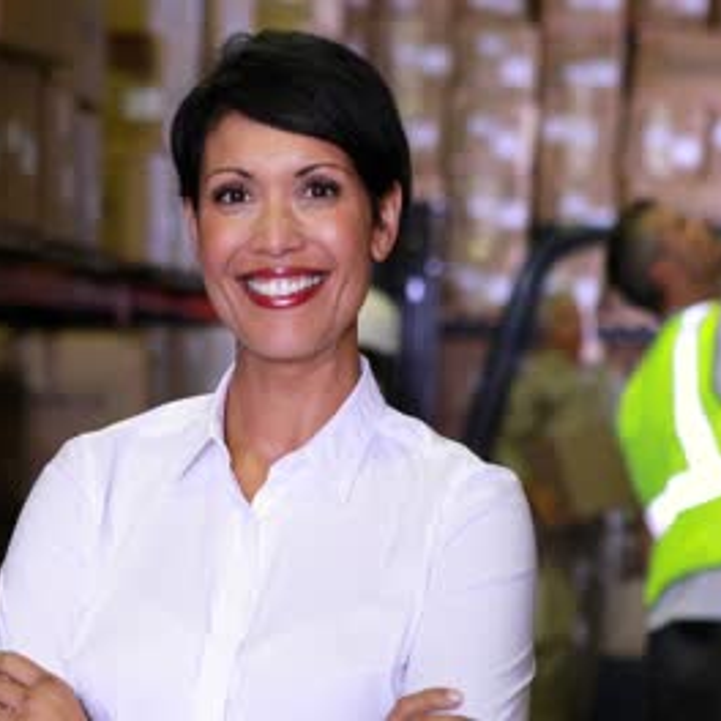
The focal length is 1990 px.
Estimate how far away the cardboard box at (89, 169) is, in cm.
569.9
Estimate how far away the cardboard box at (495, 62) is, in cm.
753.1
